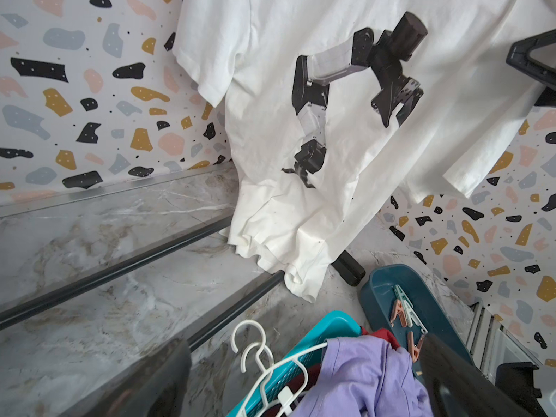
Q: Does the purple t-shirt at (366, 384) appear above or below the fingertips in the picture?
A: The purple t-shirt at (366, 384) appears below the fingertips in the picture.
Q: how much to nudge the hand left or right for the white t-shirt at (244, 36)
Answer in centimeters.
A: Something like 8.7 centimeters to the left.
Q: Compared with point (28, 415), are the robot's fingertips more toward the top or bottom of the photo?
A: The robot's fingertips are nearer the top of the photo than point (28, 415).
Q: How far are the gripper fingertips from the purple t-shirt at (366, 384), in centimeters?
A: Something like 26.5 centimeters.
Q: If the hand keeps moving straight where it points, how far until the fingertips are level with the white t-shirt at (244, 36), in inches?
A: About 13.9 inches.
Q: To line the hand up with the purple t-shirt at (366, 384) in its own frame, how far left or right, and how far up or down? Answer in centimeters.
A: You'd move 7.8 centimeters to the right and 22.6 centimeters down.
